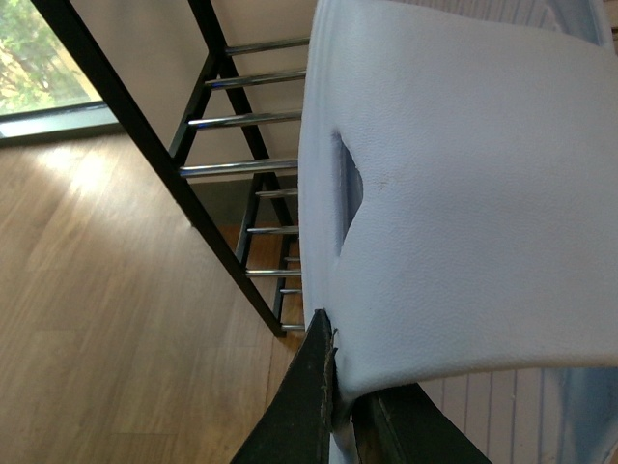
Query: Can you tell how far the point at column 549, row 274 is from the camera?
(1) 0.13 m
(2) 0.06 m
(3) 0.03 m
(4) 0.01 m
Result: 2
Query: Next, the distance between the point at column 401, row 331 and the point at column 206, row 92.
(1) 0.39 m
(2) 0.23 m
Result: 1
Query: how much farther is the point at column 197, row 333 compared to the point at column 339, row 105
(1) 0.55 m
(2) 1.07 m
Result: 1
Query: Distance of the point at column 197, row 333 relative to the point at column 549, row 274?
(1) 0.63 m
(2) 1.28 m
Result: 1
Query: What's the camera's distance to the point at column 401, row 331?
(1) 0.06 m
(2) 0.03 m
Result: 1
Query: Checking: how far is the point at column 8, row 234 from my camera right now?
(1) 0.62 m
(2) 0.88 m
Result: 2
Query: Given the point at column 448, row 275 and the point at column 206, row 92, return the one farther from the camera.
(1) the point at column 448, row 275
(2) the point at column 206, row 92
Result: 2
